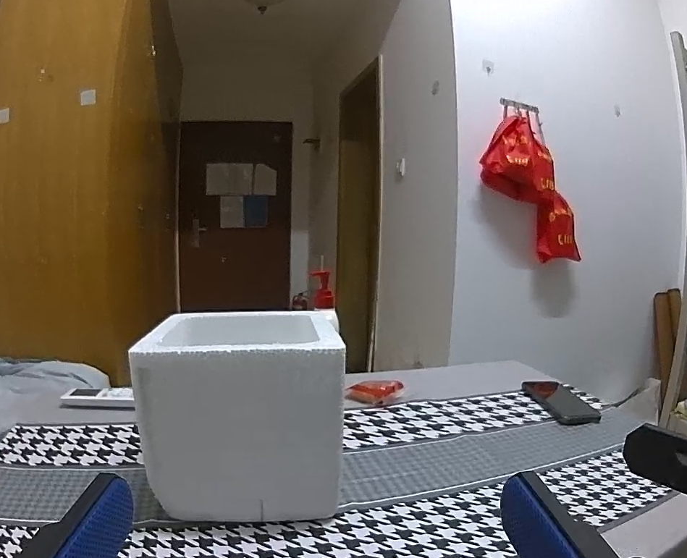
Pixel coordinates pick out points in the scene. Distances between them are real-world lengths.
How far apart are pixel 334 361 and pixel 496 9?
1921mm

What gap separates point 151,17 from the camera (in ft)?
6.193

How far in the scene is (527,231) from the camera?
174.2 cm

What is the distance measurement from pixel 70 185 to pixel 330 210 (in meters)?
2.202

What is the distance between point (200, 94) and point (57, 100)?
273.0 cm

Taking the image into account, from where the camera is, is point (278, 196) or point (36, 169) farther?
point (278, 196)

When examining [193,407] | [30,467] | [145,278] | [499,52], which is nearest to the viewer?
[193,407]

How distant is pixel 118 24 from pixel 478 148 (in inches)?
57.38

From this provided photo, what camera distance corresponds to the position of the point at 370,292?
296.8cm

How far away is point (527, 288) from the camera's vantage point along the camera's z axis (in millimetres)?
1768

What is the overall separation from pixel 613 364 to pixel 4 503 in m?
2.436

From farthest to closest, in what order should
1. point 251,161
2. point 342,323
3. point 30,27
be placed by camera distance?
1. point 251,161
2. point 342,323
3. point 30,27

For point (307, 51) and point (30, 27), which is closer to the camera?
point (30, 27)

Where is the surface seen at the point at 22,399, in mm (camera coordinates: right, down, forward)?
(-1016, 346, 1108)

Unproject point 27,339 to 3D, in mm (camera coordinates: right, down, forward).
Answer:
(-1179, 187, 1358)

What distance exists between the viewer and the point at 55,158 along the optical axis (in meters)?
1.329

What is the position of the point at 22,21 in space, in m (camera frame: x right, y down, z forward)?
(-1.216, -1.095, 1.205)

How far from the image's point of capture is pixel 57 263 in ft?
4.503

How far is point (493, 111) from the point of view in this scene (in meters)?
1.651

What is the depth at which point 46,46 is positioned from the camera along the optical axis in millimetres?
1257

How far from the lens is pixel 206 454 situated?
1.090ft

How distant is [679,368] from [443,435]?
1.307 metres

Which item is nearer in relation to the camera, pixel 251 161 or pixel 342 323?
pixel 342 323
